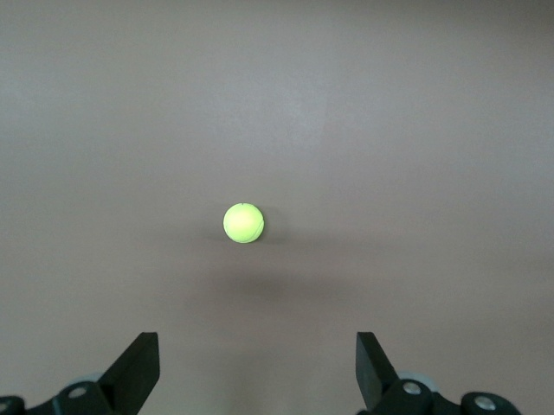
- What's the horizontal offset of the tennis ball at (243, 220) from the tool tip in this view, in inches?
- left by 1.9 in
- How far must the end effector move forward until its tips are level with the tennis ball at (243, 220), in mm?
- 370 mm
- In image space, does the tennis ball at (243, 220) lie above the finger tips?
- yes
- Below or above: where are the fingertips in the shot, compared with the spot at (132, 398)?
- above
